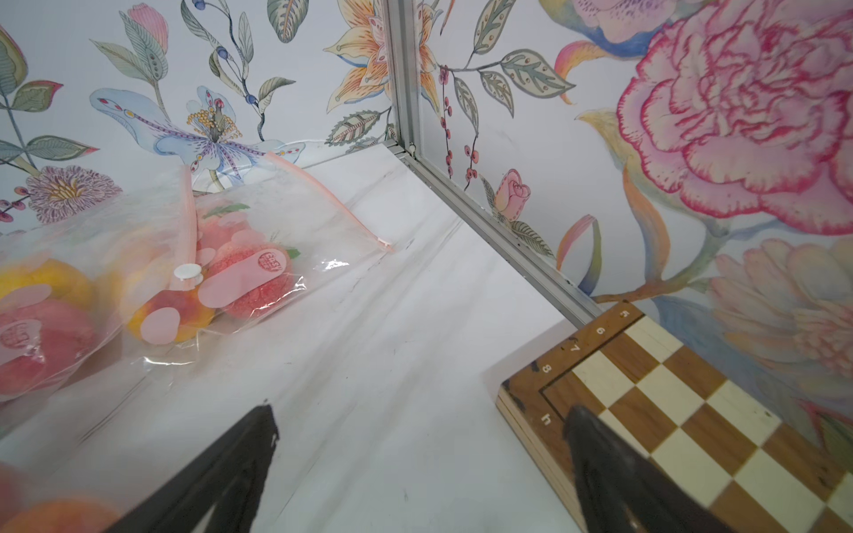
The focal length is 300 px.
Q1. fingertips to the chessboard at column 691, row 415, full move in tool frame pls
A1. 6.1 inches right, 2.5 inches down and 2.0 inches forward

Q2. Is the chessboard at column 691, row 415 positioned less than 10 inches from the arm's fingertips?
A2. yes

